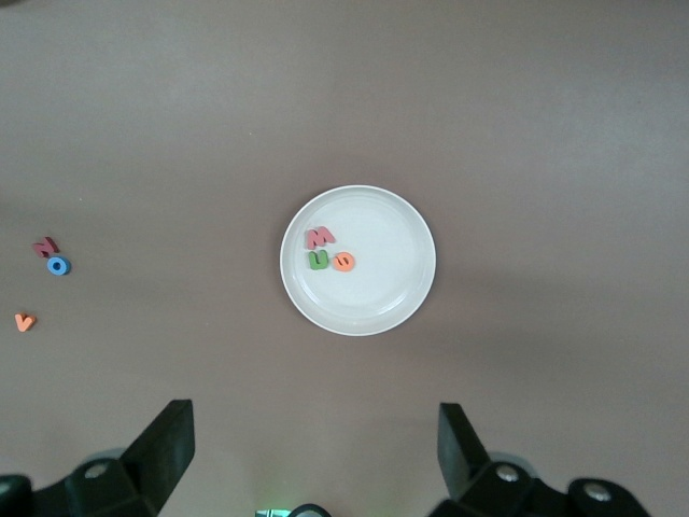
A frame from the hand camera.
Q: I want the depth gap: how far behind point (494, 68) is point (665, 477) in centimeters? Format: JSON
A: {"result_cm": 13.1}
Q: Please tell me whether point (503, 487) or point (123, 95) is farther from the camera. Format: JSON
A: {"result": "point (123, 95)"}
Q: Any idea how far point (503, 487) is from point (665, 477) in centimeters? Format: JSON
A: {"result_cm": 74.6}
Q: Where along the depth axis is point (605, 348), counting from the camera in centimeters? Format: JSON
A: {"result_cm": 58.2}
Q: Can you estimate how far point (123, 95) is from point (592, 50) in centimeters? Format: JSON
A: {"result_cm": 57.1}
Q: How far is point (605, 348) away from point (494, 68) in centimeters? Format: JSON
A: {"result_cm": 41.0}
Q: What distance is point (250, 486) from the camera at in centimeters? Format: JSON
A: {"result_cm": 64.4}
